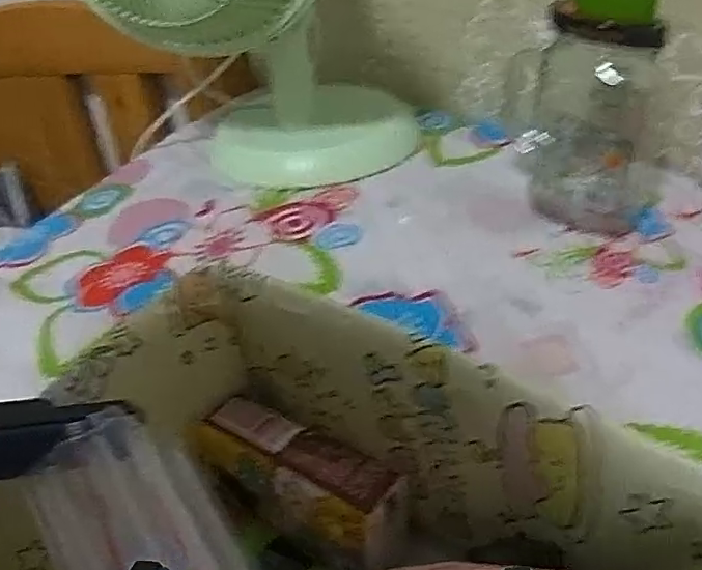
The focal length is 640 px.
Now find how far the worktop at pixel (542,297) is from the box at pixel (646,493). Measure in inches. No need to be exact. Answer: 8
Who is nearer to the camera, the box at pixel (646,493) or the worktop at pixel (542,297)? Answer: box
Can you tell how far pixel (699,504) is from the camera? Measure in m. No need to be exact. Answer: 0.13
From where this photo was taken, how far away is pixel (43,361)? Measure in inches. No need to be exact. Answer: 13
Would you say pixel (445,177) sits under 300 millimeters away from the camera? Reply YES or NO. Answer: NO
